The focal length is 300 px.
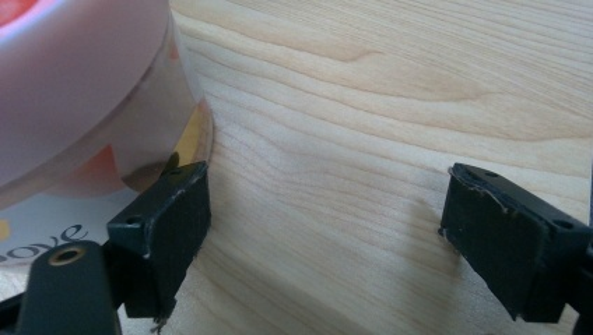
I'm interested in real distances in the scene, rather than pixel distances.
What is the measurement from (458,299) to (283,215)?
6.2 centimetres

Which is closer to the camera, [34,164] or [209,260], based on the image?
[34,164]

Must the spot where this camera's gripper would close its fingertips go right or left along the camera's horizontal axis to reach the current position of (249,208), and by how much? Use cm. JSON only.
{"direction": "left", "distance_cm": 2.5}

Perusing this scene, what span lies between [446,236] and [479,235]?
2.7 centimetres

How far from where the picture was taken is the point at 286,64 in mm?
139

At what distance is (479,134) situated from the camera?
0.12 metres

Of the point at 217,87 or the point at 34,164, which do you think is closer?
the point at 34,164

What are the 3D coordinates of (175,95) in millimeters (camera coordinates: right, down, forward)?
(-34, -21, 85)

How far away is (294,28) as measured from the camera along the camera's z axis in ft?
0.49

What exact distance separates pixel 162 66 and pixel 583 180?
148mm

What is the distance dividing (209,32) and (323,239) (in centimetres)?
11.4

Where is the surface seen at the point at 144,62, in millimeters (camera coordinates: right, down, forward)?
(-35, -25, 70)

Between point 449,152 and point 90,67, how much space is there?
0.12 metres

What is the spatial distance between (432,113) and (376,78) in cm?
2.8

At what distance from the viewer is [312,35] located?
0.15m

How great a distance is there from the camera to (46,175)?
62 millimetres

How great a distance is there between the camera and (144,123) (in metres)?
0.08

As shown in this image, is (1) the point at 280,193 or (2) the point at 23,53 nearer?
(2) the point at 23,53

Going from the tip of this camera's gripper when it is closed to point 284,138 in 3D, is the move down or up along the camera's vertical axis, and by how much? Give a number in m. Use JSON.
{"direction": "up", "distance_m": 0.020}

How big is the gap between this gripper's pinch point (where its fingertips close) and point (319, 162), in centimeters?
1.1

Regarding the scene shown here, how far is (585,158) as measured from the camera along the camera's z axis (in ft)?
0.38

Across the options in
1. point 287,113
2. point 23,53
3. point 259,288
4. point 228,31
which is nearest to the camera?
point 23,53

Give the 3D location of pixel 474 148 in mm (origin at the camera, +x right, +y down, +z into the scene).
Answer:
(70, -8, 118)

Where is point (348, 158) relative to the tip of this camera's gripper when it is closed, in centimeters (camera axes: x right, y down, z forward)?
(1.2, -1.2, 0.4)

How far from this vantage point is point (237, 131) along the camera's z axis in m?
0.12

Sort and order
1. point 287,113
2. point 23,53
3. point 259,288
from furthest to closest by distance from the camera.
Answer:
point 287,113 → point 259,288 → point 23,53

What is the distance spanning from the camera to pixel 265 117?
12.5 cm
